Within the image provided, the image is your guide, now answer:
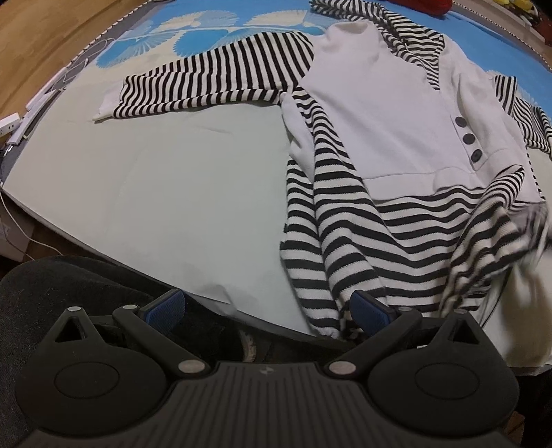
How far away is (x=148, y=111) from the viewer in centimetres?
37.0

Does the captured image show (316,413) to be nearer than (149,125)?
Yes

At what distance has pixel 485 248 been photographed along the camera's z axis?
0.600 ft

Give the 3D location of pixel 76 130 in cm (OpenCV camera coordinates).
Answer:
(-40.7, -21.1, 39.2)

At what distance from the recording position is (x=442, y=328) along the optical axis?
0.072m

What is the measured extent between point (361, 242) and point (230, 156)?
19.4 cm

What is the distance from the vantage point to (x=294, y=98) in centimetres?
33.1

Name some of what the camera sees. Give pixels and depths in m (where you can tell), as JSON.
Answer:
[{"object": "blue patterned cover", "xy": [207, 28], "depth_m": 0.500}, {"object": "pale sheet", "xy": [155, 179], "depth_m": 0.314}, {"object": "dark cushion", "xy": [69, 285]}, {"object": "small hooded sweater", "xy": [396, 114], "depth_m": 0.317}]

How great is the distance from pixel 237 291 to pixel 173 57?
52.5 cm

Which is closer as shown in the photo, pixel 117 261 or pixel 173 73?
pixel 117 261

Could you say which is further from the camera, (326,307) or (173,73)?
(173,73)

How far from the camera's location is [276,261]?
0.850 ft

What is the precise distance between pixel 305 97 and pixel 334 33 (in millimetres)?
229

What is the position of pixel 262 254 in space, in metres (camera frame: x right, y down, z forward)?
(-0.008, 0.023, 0.264)

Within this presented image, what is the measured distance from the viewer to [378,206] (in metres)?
0.267

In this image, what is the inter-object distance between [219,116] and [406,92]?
0.306 m

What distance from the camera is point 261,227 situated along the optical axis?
0.275 m

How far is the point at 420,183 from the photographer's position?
27.2 centimetres
